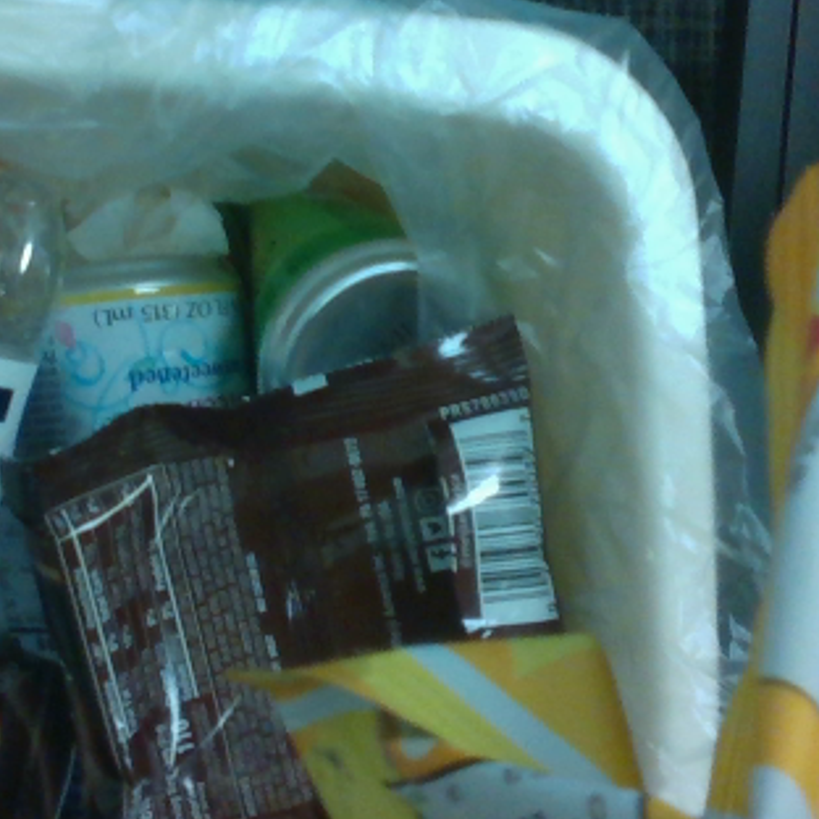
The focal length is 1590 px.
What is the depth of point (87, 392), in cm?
33.0
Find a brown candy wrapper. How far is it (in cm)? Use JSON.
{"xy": [345, 513], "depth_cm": 31.9}
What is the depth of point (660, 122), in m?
0.289
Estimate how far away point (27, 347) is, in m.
0.305
